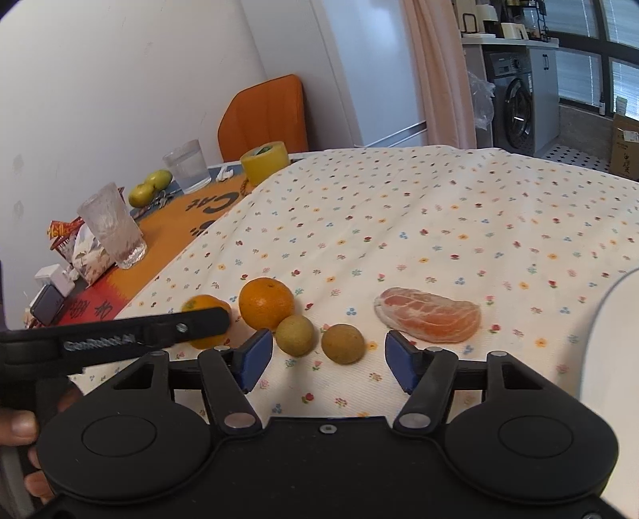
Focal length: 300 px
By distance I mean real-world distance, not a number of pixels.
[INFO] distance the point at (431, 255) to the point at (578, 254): 137 millimeters
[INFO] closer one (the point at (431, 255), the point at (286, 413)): the point at (286, 413)
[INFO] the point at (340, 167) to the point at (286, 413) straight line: 361 millimeters
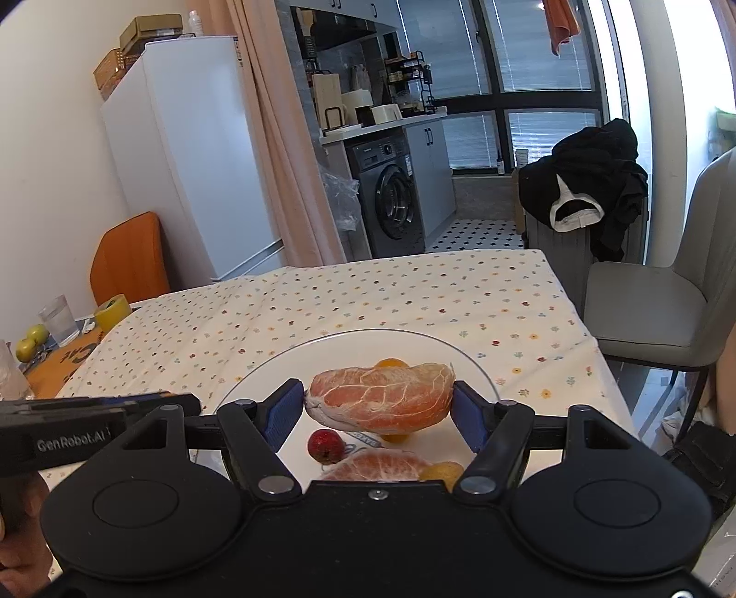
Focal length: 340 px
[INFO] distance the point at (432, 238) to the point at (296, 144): 1385 millimeters
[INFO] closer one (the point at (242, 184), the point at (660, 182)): the point at (660, 182)
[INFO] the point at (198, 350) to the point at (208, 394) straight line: 105 millimeters
